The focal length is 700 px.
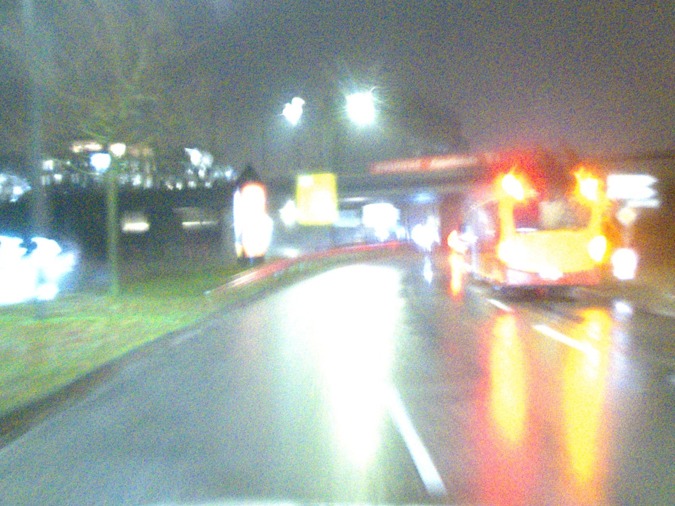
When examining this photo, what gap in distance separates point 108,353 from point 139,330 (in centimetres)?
218

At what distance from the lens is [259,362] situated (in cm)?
874

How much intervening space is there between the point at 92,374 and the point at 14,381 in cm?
86

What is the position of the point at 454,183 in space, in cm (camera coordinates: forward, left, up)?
(6192, -1033, 586)

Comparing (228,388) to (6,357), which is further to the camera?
(6,357)

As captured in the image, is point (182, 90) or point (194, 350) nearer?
point (194, 350)

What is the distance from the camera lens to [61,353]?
27.1 ft

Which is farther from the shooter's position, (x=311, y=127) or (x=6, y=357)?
(x=311, y=127)

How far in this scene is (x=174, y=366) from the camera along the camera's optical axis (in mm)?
8349

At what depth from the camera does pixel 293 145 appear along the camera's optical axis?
45.7 m

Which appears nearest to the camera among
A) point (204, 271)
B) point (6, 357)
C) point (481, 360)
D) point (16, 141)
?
point (6, 357)

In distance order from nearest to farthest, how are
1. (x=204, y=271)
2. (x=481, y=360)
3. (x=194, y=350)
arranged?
(x=481, y=360) → (x=194, y=350) → (x=204, y=271)

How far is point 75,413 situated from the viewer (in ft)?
20.5

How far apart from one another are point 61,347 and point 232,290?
32.2 feet

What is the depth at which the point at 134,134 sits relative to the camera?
59.1ft

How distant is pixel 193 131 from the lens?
17.7 meters

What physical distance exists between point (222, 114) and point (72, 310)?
20.7 ft

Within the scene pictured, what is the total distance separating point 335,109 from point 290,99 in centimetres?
297

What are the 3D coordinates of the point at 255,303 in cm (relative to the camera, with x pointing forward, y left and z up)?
(1635, 194, -114)

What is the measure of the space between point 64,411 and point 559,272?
48.0 feet

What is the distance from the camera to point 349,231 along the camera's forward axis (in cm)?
4594

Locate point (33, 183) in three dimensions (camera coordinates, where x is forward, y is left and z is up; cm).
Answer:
(1224, 542, 118)

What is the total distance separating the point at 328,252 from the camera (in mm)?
46126
